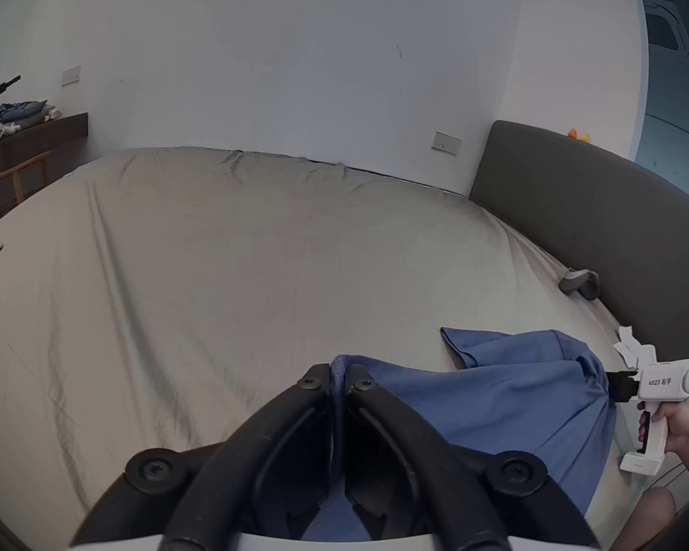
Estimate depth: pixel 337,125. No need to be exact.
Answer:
1.05 m
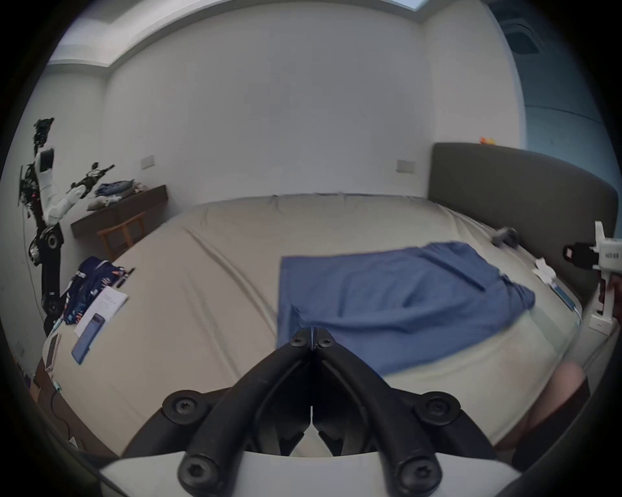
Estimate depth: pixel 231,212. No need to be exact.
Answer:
1.02 m
